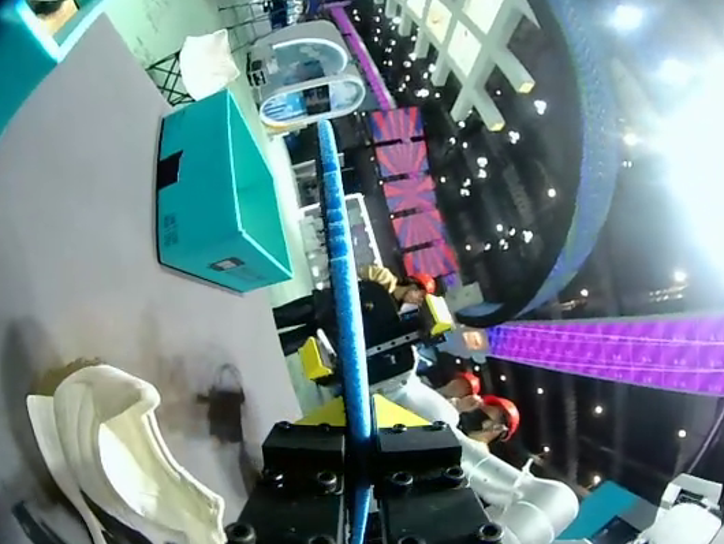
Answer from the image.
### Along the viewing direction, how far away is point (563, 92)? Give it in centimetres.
319.2 cm.

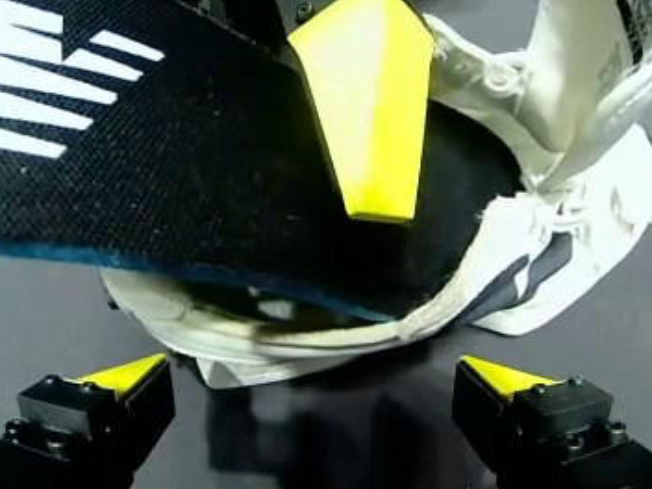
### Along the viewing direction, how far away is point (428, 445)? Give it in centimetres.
16.9 cm.

